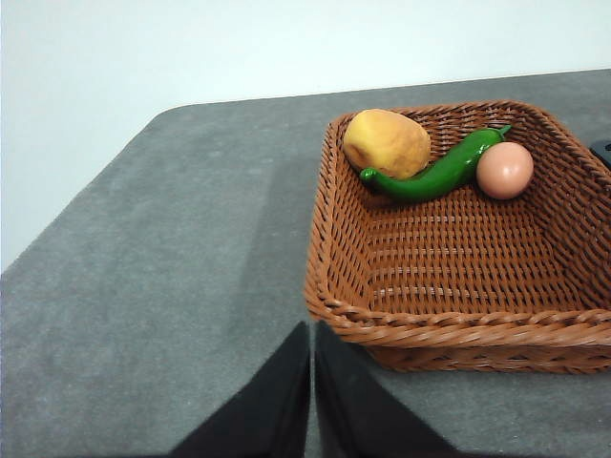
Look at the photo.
> Seen from the camera, which is farther off, the point at column 504, row 327 or the pinkish egg at pixel column 505, row 169?
the pinkish egg at pixel column 505, row 169
> what is distance of the wicker basket at pixel column 458, row 334 to the camera
~19.2 cm
> For this image, determine the depth of the point at column 408, row 52.
~66.7 cm
> Which one is more in the foreground, the point at column 342, row 112 or the green chilli at pixel column 434, row 172?
the green chilli at pixel column 434, row 172
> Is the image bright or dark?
The image is bright and evenly lit.
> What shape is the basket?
The basket is roughly rectangular.
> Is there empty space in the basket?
Yes, there is.
